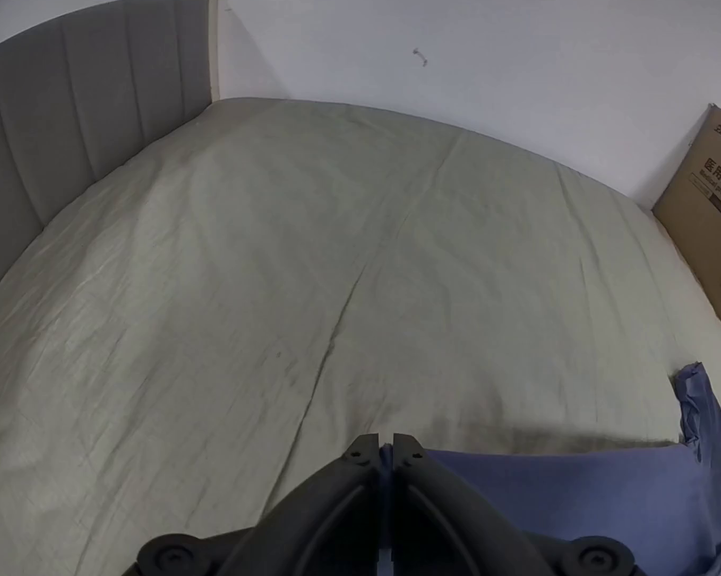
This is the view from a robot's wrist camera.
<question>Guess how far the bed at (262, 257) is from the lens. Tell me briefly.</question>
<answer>Its depth is about 308 millimetres.</answer>
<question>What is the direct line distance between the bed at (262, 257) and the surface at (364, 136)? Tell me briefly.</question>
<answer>Just about 399 millimetres.</answer>
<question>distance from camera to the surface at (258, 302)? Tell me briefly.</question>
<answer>270 millimetres.</answer>
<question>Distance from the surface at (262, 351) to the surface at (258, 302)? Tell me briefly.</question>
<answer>I'd say 52 millimetres.</answer>
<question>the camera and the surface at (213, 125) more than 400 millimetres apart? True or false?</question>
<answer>true</answer>
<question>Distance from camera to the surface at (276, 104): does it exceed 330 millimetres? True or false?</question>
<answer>true</answer>
